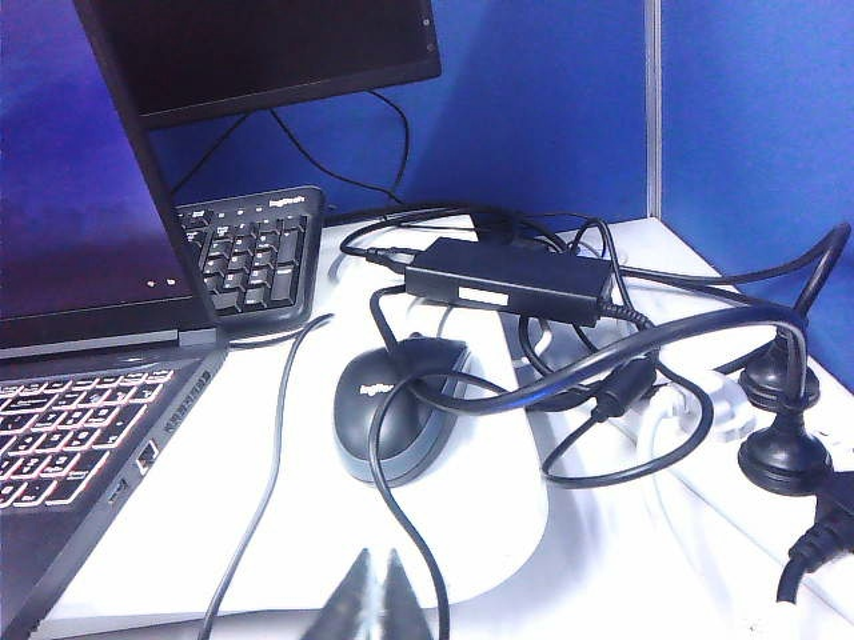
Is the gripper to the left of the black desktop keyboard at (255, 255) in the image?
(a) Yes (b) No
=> (b)
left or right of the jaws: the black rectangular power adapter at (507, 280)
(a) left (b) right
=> (b)
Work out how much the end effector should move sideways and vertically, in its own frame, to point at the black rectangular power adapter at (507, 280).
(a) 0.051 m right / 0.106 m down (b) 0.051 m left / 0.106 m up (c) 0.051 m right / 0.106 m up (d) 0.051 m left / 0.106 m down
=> (a)
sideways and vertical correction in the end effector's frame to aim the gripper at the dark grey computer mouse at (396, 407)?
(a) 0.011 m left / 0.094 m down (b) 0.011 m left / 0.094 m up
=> (a)
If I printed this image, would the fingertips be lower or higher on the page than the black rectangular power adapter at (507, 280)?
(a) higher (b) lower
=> (b)
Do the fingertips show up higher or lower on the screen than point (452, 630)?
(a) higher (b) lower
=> (a)
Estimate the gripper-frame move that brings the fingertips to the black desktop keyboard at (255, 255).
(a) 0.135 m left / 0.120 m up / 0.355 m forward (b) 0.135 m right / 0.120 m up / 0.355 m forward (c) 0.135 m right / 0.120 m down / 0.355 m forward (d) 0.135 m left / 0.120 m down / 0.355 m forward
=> (d)
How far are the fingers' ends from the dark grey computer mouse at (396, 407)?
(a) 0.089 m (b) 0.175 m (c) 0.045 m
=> (b)
